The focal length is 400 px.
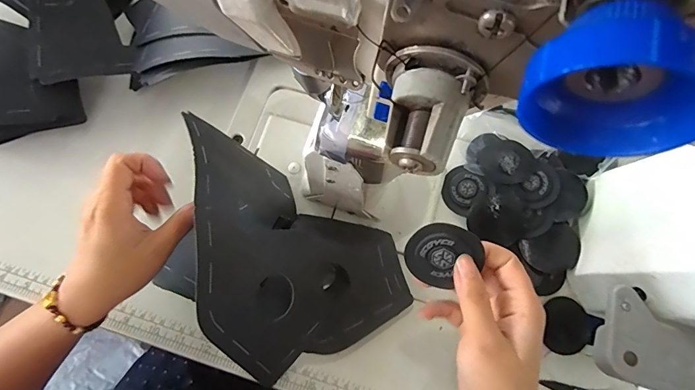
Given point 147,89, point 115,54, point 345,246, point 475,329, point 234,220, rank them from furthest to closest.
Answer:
1. point 147,89
2. point 115,54
3. point 345,246
4. point 234,220
5. point 475,329

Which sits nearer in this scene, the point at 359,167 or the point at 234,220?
the point at 359,167

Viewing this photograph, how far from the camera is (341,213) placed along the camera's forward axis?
0.405 metres

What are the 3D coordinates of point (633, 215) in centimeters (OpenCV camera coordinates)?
(23.7, 1.7, 33.1)

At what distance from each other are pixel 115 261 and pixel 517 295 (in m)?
0.274

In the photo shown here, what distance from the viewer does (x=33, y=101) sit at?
0.384 m

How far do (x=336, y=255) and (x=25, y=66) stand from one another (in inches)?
13.49

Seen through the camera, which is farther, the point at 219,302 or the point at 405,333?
the point at 405,333

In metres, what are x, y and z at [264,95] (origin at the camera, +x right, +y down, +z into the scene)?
(-0.094, -0.112, 0.450)

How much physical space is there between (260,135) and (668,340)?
0.399m

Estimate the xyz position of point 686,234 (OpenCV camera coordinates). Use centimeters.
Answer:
(23.6, 2.8, 27.8)

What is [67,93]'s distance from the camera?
1.319 feet

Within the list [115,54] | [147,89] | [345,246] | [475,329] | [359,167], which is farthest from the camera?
[147,89]

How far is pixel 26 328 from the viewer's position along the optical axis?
0.306m

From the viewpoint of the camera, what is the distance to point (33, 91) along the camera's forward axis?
381mm

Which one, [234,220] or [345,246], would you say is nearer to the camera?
[234,220]

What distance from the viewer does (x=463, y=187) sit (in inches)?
16.36

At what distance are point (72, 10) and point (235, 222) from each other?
0.312 meters

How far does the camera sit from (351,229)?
1.220 ft

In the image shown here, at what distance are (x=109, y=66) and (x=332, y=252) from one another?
298 mm

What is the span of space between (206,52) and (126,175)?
0.627ft

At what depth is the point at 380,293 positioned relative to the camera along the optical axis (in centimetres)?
37.3

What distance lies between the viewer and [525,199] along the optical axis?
40.1cm
